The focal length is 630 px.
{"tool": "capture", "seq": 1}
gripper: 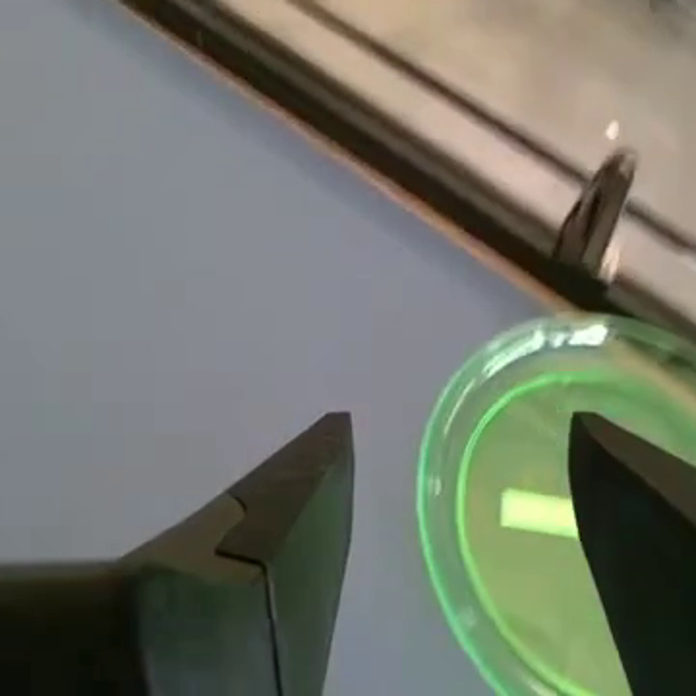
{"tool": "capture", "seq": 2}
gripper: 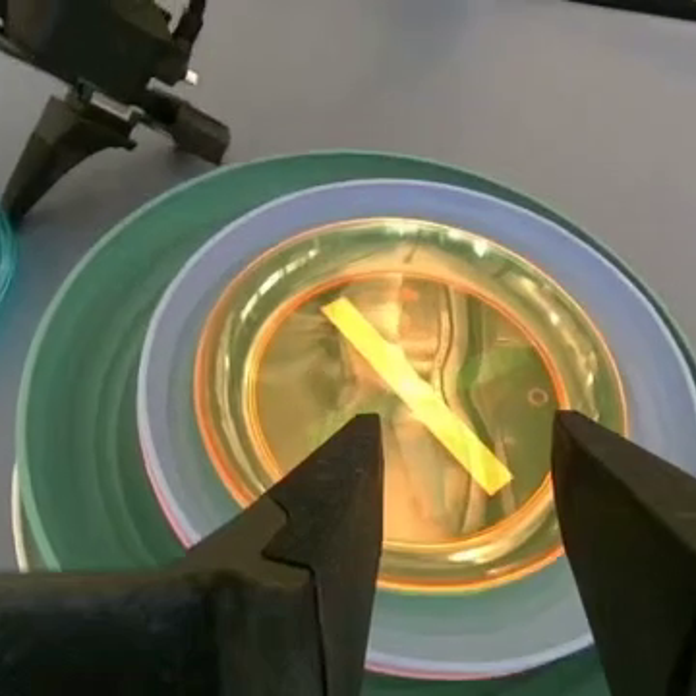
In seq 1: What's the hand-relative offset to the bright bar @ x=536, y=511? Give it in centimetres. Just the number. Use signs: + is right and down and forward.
3.7, 7.6, 9.1
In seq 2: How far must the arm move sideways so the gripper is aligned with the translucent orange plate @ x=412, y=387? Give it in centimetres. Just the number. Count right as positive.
-0.7
